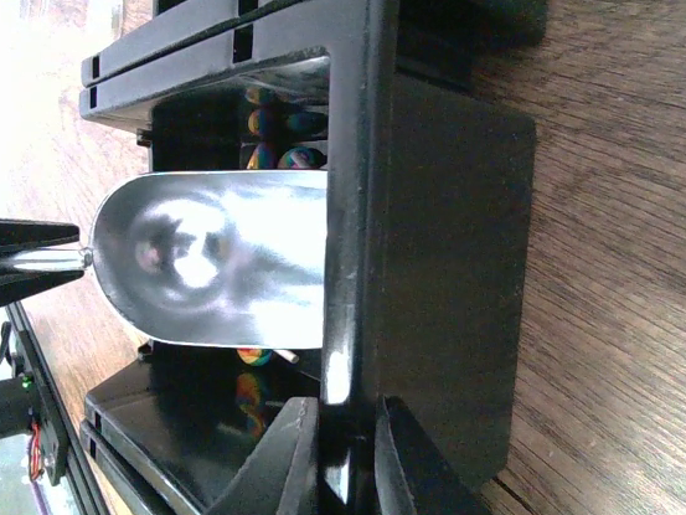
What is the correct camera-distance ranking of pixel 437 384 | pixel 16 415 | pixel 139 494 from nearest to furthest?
pixel 437 384 → pixel 139 494 → pixel 16 415

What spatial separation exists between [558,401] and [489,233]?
2.10 inches

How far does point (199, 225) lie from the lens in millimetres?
161

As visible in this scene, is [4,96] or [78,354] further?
[4,96]

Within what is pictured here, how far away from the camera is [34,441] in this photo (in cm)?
53.4

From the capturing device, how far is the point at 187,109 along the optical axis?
0.14 metres

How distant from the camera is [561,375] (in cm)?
13.2

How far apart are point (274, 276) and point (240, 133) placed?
0.06 m

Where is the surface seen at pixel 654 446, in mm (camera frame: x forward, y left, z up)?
(117, -75, -46)

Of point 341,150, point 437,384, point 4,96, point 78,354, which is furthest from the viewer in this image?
point 4,96

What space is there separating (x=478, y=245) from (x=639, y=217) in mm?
40

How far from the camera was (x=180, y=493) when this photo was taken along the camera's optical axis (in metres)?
0.13

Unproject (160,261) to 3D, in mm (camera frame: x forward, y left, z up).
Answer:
(166, 63, -1)

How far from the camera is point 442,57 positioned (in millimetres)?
108

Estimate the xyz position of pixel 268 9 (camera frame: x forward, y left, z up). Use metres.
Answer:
(0.093, 0.015, 0.049)

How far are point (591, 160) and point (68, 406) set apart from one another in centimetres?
52.3

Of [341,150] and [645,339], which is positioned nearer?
[341,150]

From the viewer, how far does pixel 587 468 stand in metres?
0.13

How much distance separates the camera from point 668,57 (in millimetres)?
111

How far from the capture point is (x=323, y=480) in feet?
0.28

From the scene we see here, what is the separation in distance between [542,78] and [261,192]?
0.09 meters

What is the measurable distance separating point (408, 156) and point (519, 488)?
0.11 m
